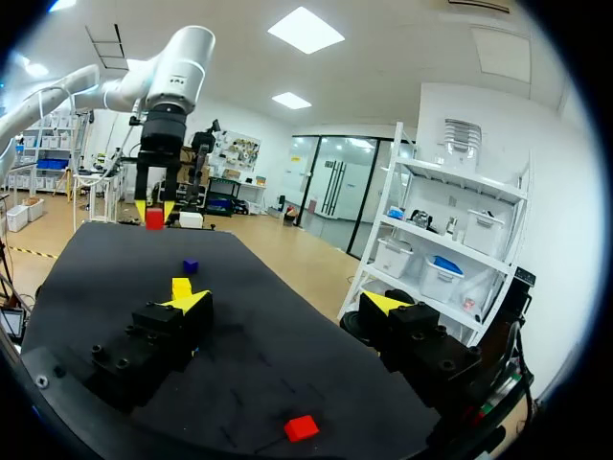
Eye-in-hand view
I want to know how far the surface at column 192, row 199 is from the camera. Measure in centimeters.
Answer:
253.2 centimeters
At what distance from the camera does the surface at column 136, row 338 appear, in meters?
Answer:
0.048 meters
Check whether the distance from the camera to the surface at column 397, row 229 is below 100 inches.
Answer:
yes
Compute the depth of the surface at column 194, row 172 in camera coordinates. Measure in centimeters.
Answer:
239.0 centimeters
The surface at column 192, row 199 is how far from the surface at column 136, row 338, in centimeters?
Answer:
282.8 centimeters
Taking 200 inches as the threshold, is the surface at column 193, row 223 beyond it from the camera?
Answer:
no
